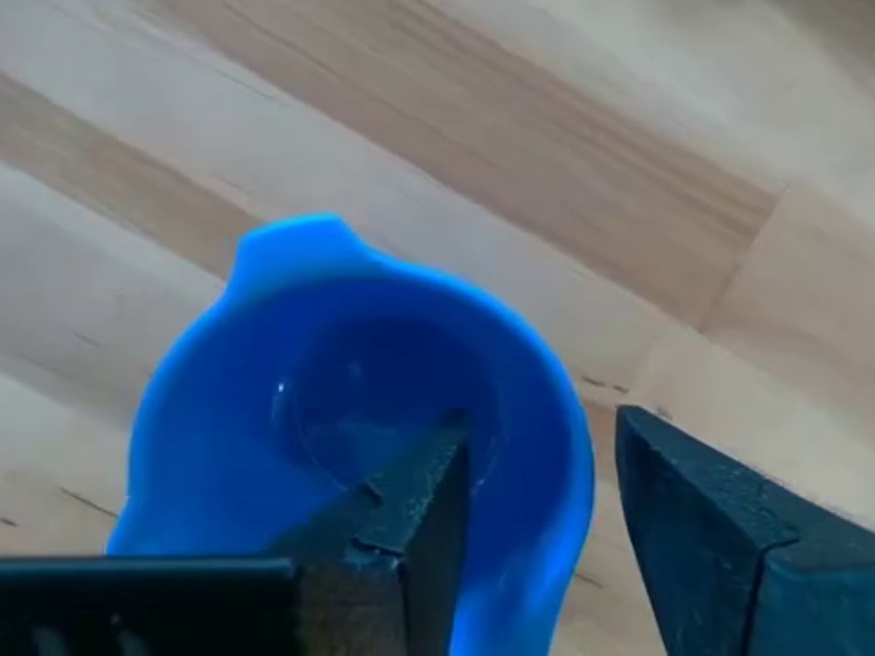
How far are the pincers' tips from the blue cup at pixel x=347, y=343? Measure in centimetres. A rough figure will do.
5 cm.
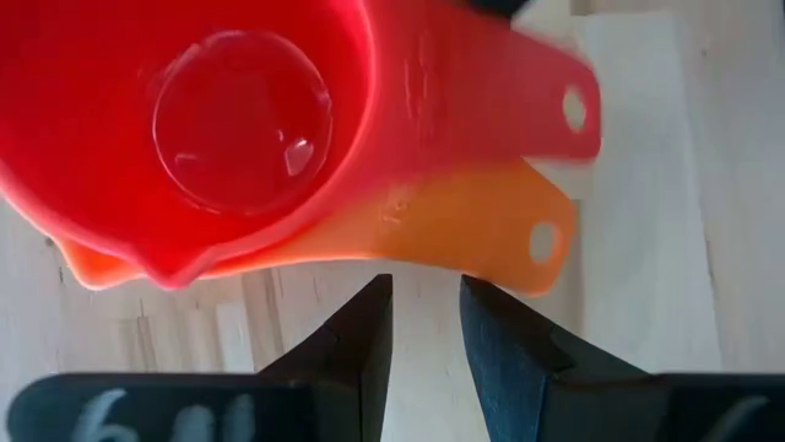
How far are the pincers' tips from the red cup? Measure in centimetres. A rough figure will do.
9 cm.
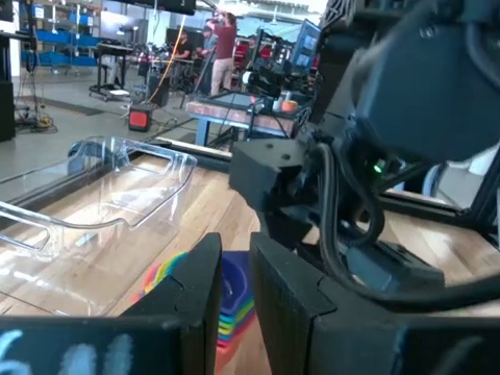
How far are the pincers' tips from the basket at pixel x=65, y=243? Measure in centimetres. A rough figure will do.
21 cm.
